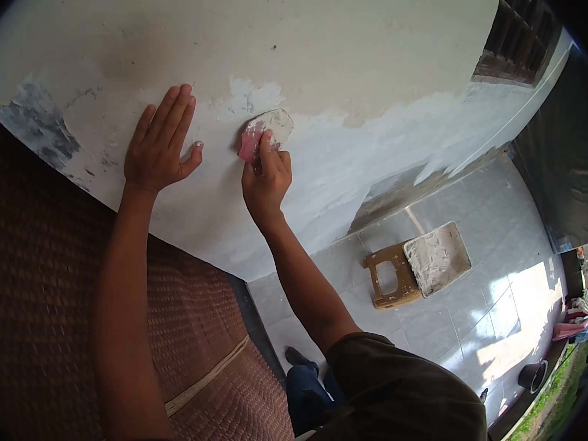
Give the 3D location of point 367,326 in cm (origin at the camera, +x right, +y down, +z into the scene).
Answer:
(46.9, 66.1, 125.6)

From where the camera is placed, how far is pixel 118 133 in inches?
8.37

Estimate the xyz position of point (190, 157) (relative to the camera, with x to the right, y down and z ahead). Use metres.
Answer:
(-0.152, -0.096, 0.301)

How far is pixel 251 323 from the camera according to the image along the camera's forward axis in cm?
128.4

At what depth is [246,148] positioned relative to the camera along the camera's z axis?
0.336m

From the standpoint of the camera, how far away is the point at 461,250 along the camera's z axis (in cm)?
97.5

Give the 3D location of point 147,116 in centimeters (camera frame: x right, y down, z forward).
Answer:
(-17.9, -13.2, 21.5)

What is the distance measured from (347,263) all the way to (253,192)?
1.189 m

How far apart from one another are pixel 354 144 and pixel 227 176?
307mm

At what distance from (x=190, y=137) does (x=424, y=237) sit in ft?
3.494

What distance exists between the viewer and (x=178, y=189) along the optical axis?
0.381 meters

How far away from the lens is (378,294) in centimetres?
121.0

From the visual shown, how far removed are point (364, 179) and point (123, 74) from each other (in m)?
0.720

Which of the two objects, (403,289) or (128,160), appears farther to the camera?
(403,289)

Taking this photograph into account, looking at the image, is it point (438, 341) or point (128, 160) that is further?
point (438, 341)

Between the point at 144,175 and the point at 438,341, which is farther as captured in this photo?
the point at 438,341

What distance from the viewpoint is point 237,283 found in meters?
1.428

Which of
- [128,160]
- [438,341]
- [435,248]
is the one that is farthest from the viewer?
[438,341]

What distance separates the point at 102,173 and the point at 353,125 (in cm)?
47.8

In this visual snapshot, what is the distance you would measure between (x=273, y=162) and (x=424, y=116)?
465mm

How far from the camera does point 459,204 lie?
1591 millimetres

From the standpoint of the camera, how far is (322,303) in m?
0.355

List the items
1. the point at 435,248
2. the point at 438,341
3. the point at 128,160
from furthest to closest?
the point at 438,341 → the point at 435,248 → the point at 128,160
